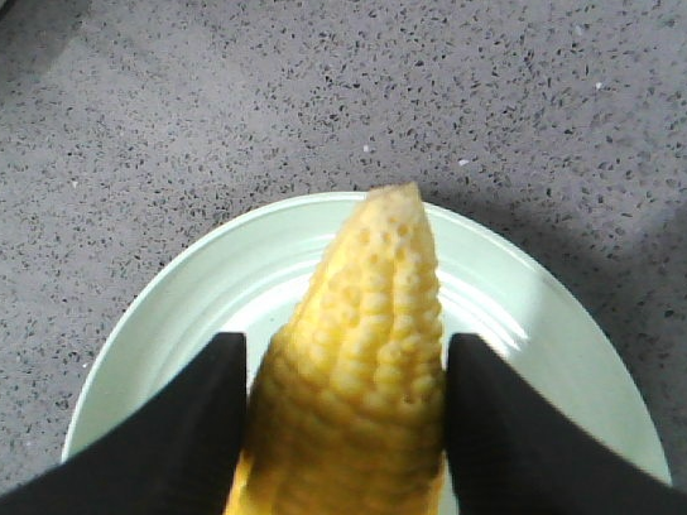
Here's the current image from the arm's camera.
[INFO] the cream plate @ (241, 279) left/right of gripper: left
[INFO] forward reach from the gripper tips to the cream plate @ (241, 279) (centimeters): 10.1
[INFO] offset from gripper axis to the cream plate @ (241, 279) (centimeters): left: 3.8, down: 2.9
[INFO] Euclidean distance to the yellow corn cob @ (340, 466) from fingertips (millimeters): 17
